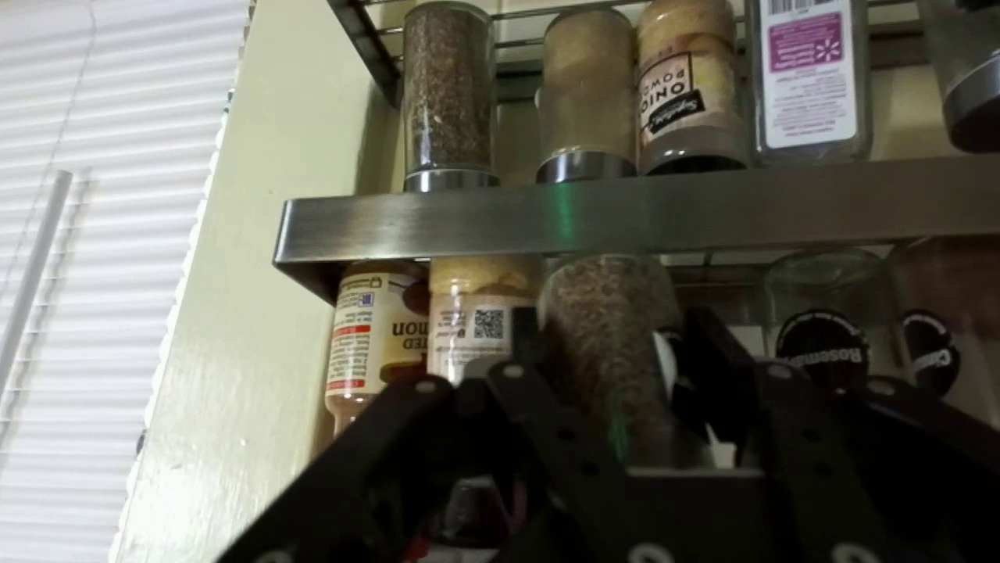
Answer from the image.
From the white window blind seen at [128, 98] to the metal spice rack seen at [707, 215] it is 507 millimetres.
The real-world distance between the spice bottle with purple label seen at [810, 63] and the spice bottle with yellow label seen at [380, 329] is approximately 191 millimetres.
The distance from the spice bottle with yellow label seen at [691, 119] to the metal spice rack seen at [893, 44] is 127 millimetres.
